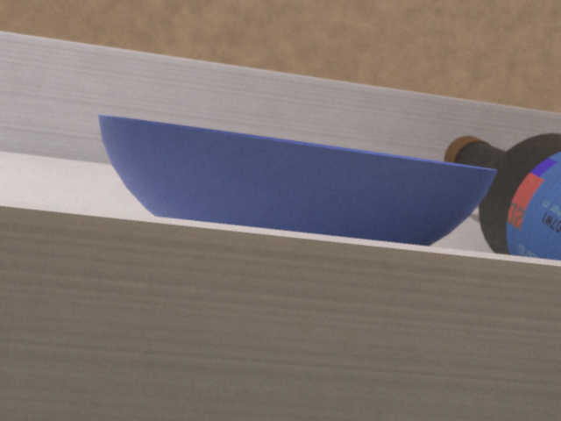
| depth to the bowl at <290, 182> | 0.28 meters |
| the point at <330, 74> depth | 3.61 meters |
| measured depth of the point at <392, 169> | 0.28 meters |
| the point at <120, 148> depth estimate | 0.30 meters |
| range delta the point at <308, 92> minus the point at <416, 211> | 0.34 meters |
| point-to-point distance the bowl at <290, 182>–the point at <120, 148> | 0.06 meters |
